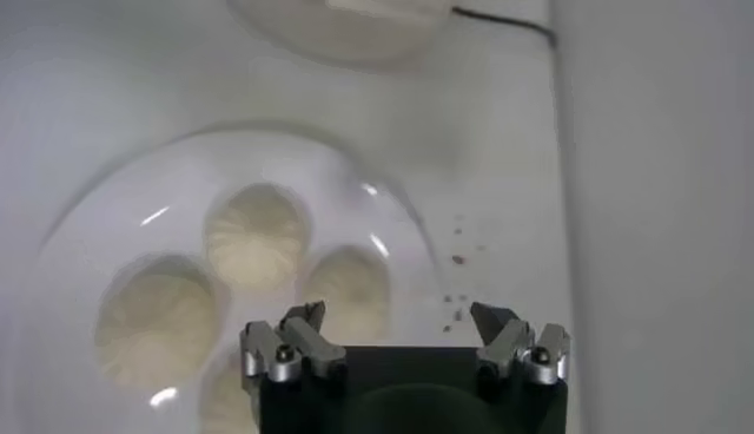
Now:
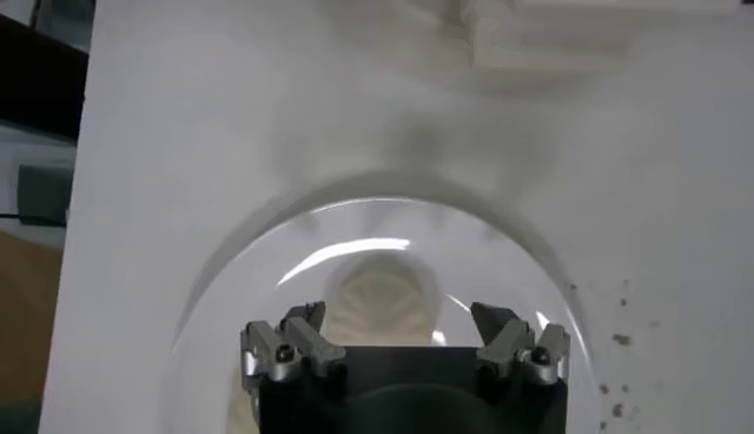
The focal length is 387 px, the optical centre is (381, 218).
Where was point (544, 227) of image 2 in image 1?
[398, 170]
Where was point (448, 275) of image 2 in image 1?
[318, 203]
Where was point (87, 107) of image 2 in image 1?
out of view
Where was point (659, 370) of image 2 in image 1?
[489, 283]
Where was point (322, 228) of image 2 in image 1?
[201, 158]
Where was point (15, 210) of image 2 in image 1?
out of view
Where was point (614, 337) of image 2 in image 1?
[454, 258]
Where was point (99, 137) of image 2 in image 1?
out of view
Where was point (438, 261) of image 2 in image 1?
[309, 191]
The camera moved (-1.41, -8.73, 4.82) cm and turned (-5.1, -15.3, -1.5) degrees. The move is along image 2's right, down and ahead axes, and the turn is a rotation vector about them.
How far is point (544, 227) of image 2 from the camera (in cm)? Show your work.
Match in image 1: (398, 170)
Lens distortion: small
Corrected for the turn = (398, 170) rotated by (5.1, 15.3, 1.5) degrees = (508, 133)
Parallax in y = 133 - 227 = -94 px
Pixels from centre = 133 - 218 = -85 px
Depth = (focal length * move down - pixels from centre * move ahead) / parallax = (387 * (-8.73) - (-85) * 4.82) / (-94) = (-3378.51 - (-409.7)) / (-94) = -2968.81 / (-94) = 31.6 cm
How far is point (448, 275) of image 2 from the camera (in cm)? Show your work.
Match in image 1: (318, 203)
Lens distortion: small
Corrected for the turn = (318, 203) rotated by (5.1, 15.3, 1.5) degrees = (423, 168)
Parallax in y = 168 - 275 = -107 px
Pixels from centre = 168 - 218 = -50 px
Depth = (focal length * move down - pixels from centre * move ahead) / parallax = (387 * (-8.73) - (-50) * 4.82) / (-107) = (-3378.51 - (-241)) / (-107) = -3137.51 / (-107) = 29.3 cm
